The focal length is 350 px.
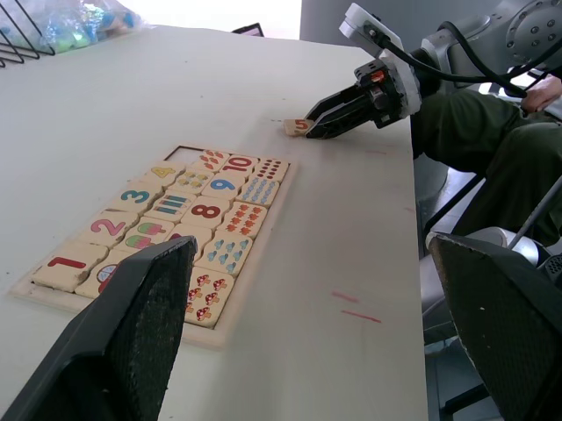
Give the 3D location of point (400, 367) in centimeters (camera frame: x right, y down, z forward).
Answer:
(6.1, 8.0, 17.3)

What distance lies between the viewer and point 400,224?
0.873ft

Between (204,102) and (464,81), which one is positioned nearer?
(464,81)

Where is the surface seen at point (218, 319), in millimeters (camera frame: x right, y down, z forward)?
(-33, 60, 187)

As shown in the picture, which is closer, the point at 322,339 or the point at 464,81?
the point at 322,339

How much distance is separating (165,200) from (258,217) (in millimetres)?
74

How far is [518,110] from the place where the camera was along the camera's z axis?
3.094 feet

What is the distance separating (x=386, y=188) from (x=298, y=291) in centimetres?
14.7

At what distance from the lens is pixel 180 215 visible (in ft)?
0.820

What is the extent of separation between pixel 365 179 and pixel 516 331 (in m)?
0.256

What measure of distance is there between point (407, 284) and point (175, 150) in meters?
0.241

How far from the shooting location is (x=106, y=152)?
1.063 feet

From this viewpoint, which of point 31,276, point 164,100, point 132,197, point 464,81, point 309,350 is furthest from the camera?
point 164,100

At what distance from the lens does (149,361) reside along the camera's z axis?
0.069 m

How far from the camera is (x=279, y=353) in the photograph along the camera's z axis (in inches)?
6.87

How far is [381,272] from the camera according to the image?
224 millimetres

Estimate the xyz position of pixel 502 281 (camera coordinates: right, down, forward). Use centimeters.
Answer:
(4.6, 1.5, 7.1)

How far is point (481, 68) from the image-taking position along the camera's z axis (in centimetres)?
31.2

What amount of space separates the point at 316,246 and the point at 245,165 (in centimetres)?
11.2

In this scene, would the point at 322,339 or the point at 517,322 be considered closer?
the point at 517,322

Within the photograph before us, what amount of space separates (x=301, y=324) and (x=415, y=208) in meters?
0.153

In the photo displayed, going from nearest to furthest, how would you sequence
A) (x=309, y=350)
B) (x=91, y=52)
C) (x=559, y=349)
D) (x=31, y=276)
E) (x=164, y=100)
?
(x=559, y=349) < (x=309, y=350) < (x=31, y=276) < (x=164, y=100) < (x=91, y=52)

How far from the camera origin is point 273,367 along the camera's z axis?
168mm
